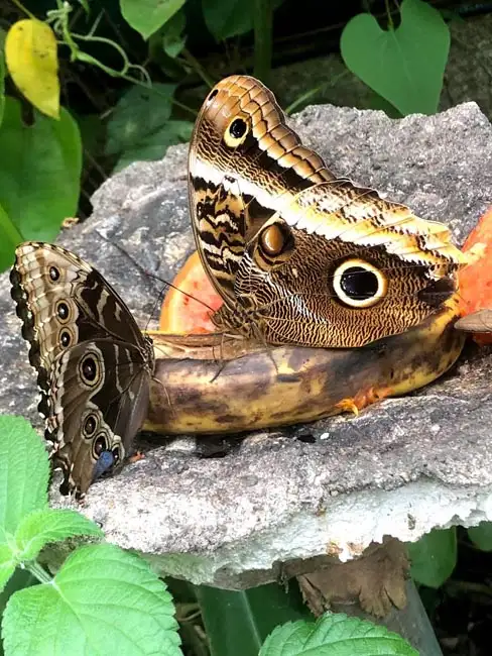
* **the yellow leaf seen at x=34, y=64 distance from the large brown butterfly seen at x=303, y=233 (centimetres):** 33
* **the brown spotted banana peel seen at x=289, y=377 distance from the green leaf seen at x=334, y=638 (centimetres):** 11
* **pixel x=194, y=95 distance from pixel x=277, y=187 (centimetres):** 53
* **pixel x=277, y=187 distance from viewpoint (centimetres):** 59
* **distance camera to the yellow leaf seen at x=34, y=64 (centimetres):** 83
